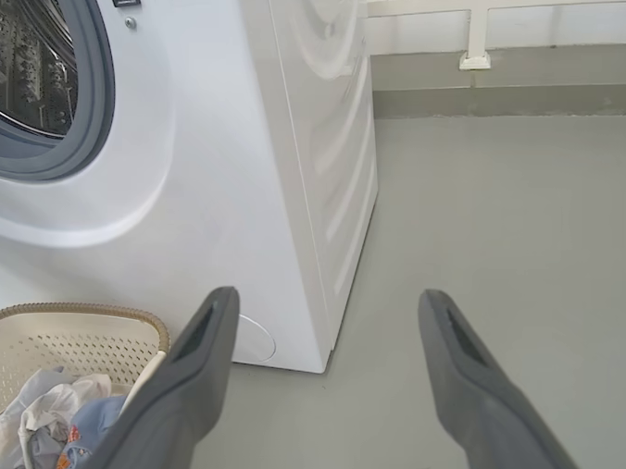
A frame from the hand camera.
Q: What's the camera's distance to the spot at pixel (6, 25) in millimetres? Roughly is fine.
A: 569
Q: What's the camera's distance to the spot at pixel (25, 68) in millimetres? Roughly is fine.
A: 575
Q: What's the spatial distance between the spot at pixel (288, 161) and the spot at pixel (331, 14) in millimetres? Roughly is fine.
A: 195
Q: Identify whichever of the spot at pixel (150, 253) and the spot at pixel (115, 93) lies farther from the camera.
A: spot at pixel (150, 253)
